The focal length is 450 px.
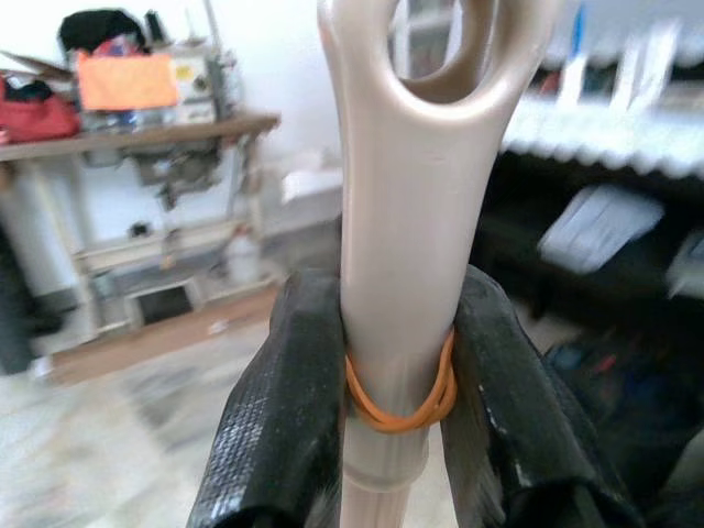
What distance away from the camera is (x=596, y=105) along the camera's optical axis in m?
1.012

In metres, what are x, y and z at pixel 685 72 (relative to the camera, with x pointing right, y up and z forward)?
(0.765, 0.443, 1.038)

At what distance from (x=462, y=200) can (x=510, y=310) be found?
24 mm

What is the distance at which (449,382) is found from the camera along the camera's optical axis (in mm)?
73

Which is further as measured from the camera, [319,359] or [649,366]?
[649,366]

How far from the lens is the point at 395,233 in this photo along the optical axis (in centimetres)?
6.5

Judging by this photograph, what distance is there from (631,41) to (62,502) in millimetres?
1624

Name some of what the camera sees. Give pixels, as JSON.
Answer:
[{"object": "orange rubber band", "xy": [400, 421]}]

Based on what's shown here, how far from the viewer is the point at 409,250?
66mm

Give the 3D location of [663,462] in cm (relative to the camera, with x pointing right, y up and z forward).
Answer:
(57.1, -37.0, 82.9)

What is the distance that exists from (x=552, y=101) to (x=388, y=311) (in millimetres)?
1229

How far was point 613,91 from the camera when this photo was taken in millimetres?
1048

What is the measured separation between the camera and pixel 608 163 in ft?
3.102

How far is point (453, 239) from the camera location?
67mm

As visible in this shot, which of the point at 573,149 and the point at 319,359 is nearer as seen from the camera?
the point at 319,359

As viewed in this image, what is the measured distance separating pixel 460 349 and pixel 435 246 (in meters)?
0.017

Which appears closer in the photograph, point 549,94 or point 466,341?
point 466,341

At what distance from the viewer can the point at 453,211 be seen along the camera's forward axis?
6.5cm
